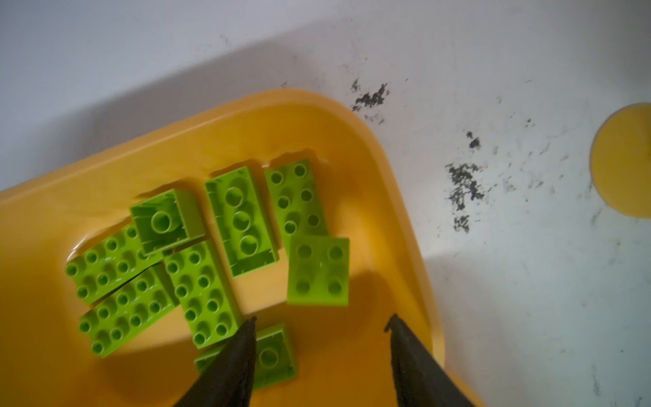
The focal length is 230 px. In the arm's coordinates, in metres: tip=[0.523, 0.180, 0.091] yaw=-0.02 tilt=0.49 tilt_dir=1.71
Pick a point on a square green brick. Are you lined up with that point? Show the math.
Square green brick: pixel (319, 270)
Going straight down, the gripper lands at: (325, 306)
Error right in the image ≈ -0.004 m
Error up in the image ≈ 0.016 m
Image right, in the arm's axes = (cos(yaw), sin(yaw)) = (cos(-0.02), sin(-0.02)) = (1.000, -0.020)
Image up, in the arm's axes = (-sin(yaw), cos(yaw)) = (0.020, 1.000)
Move = error right × image right + error up × image up = -0.004 × (1.000, -0.020) + 0.016 × (0.020, 1.000) = (-0.004, 0.016) m
Goal = tip + move = (0.523, 0.180) + (-0.004, 0.016) = (0.519, 0.196) m
Distance to move = √((-0.004)² + 0.016²) = 0.016 m
Lined up (within 0.02 m)? 0.016 < 0.02, so yes
